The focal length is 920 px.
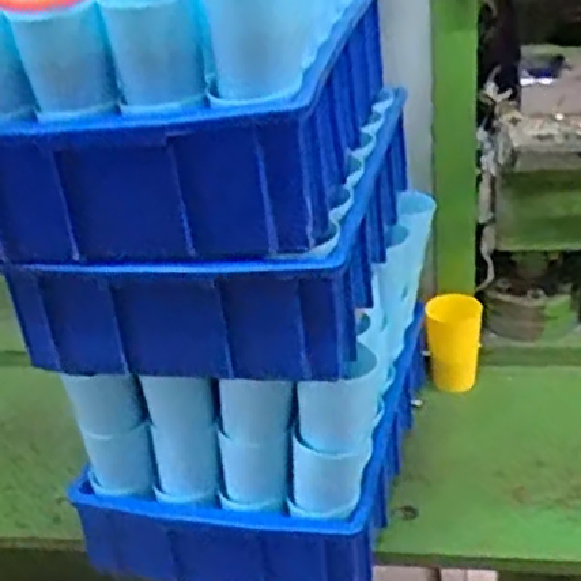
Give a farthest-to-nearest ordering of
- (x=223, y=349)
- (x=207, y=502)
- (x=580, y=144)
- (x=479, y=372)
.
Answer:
(x=479, y=372)
(x=580, y=144)
(x=207, y=502)
(x=223, y=349)

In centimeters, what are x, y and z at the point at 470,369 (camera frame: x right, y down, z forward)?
(20.5, 9.1, 106.1)

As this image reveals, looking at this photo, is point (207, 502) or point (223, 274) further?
point (207, 502)

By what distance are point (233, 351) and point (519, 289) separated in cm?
50.3

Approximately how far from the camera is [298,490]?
760 millimetres

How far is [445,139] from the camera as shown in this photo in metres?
0.96

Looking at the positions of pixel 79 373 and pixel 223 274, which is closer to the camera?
pixel 223 274

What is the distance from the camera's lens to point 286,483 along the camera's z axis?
0.76 meters

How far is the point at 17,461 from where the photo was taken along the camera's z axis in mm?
1014

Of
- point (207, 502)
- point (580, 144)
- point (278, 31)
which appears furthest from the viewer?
point (580, 144)

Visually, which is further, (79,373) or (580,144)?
(580,144)

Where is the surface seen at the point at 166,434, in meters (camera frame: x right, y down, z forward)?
(-0.104, 0.121, 0.765)

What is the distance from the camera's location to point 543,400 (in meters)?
1.08

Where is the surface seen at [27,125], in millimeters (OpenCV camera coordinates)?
(-178, -111, 631)

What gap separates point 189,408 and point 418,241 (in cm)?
32.2

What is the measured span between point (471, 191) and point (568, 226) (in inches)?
4.33

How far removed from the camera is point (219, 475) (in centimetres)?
77.2

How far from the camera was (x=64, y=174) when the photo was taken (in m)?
0.62

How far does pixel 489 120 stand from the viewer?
1049mm

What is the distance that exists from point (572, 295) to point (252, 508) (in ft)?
1.66

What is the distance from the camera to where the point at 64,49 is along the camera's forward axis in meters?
0.62

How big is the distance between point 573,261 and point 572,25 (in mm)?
266

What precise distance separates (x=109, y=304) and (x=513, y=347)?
56.4cm
